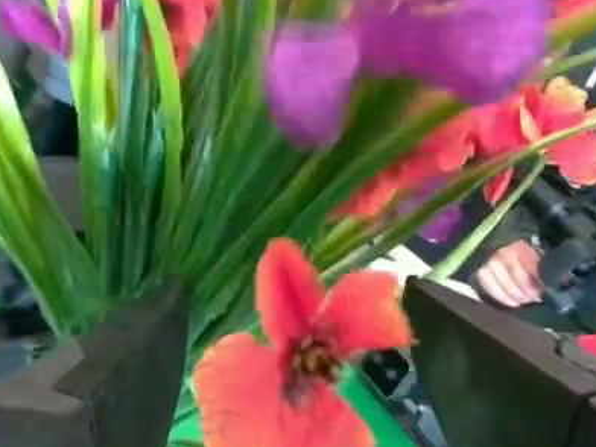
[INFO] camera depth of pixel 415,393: 429 millimetres
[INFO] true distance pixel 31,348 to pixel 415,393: 329 millimetres
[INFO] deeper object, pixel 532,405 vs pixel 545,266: pixel 545,266
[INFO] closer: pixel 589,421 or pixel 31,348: pixel 589,421
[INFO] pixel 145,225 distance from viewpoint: 112 millimetres
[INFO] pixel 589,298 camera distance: 602 millimetres
